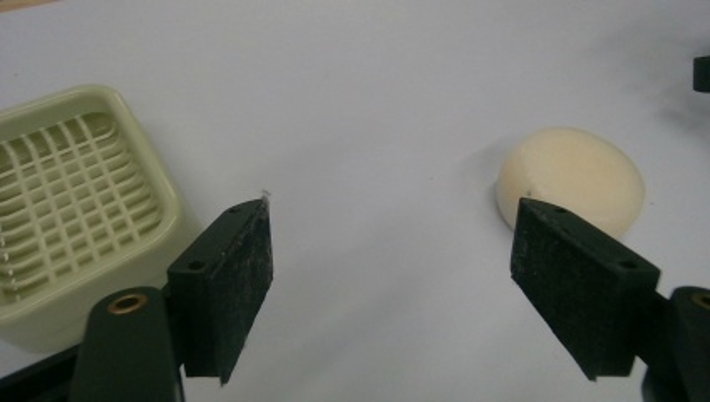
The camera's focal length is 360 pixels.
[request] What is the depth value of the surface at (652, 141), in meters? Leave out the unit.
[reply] 0.242
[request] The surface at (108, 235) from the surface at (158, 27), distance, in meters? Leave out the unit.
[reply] 0.199
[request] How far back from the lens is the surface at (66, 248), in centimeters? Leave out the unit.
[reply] 16.0
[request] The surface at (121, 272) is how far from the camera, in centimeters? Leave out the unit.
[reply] 14.5
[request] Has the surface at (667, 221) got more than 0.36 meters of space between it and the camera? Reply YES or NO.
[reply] NO
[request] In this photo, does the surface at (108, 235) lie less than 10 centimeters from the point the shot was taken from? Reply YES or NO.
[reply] NO
